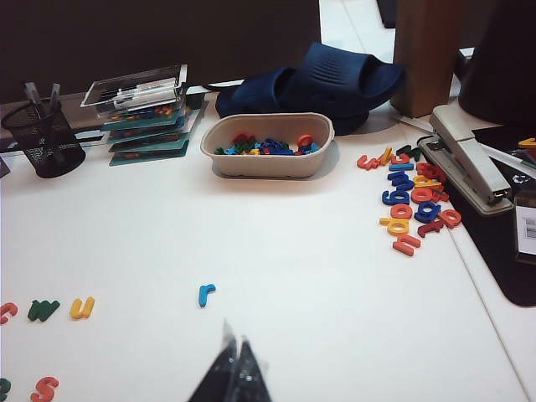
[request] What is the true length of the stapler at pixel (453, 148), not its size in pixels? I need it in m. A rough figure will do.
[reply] 0.15
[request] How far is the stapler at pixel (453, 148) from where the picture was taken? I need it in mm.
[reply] 471
